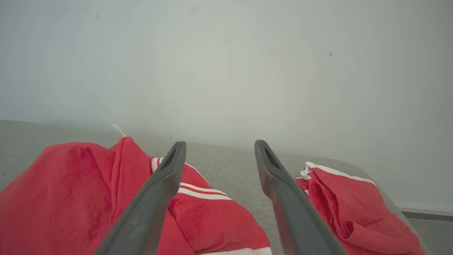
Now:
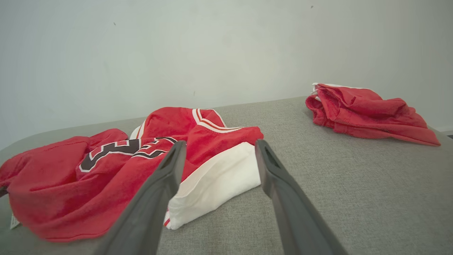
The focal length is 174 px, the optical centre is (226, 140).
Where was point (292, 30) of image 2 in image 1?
[301, 76]
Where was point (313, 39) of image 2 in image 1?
[322, 91]
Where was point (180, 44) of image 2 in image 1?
[171, 61]
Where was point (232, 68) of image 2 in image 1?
[226, 101]
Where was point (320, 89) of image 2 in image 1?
[313, 180]
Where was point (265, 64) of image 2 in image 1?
[264, 105]
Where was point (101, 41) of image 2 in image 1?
[82, 38]
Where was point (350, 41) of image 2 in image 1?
[364, 103]
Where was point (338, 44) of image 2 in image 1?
[349, 102]
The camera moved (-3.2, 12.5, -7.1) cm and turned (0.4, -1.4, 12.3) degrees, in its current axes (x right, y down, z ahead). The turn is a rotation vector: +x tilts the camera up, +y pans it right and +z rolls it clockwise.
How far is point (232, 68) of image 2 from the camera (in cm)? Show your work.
Match in image 1: (226, 101)
Lens distortion: small
With the camera's turn undone = (226, 101) rotated by (-0.4, 1.4, -12.3) degrees = (222, 103)
Disparity in y = 103 − 68 = 35 px
Pixels from centre = 103 − 140 = -37 px
Depth = (focal length × move down − pixels from centre × move ahead) ÷ disparity = (174 × 12.5 − (-37) × (-7.1)) ÷ 35 = (2175 − 262.7) ÷ 35 = 1912.3 ÷ 35 = 54.6 cm
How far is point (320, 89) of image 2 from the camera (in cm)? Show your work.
Match in image 1: (313, 180)
Lens distortion: small
With the camera's turn undone = (313, 180) rotated by (-0.4, 1.4, -12.3) degrees = (325, 162)
Disparity in y = 162 − 89 = 73 px
Pixels from centre = 162 − 140 = 22 px
Depth = (focal length × move down − pixels from centre × move ahead) ÷ disparity = (174 × 12.5 − 22 × (-7.1)) ÷ 73 = (2175 − (-156.2)) ÷ 73 = 2331.2 ÷ 73 = 31.9 cm
